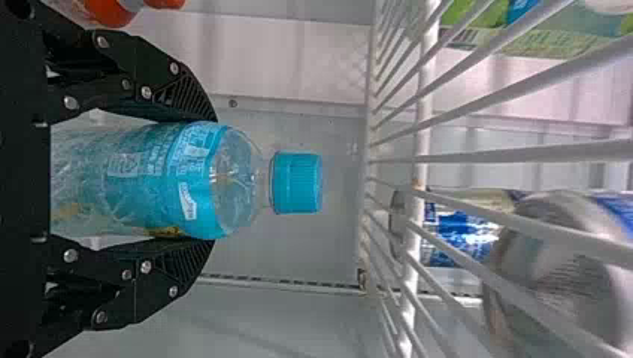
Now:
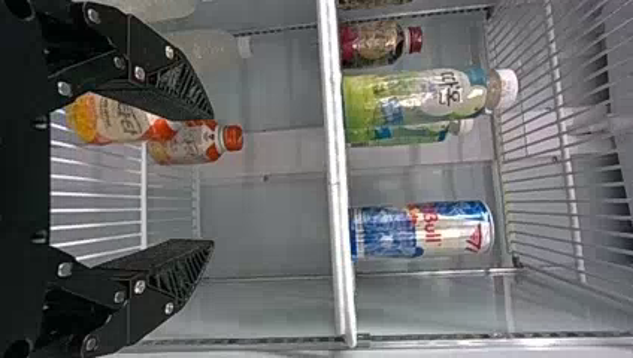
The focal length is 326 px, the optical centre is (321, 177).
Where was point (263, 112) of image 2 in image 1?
out of view
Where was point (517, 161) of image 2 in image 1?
out of view
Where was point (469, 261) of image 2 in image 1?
hidden
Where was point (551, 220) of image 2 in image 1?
out of view
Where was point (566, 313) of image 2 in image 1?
out of view
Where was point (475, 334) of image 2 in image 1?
out of view
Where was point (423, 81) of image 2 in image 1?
out of view
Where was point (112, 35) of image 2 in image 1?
on the gripper
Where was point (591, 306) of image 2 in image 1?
out of view
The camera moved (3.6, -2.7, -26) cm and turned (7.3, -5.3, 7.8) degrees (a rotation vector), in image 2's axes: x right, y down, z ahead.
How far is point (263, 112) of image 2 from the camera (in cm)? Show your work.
In image 1: out of view, so can't triangulate
Depth by eye: about 64.4 cm
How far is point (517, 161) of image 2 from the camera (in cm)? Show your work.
In image 1: out of view, so can't triangulate
Depth by eye: about 56.4 cm
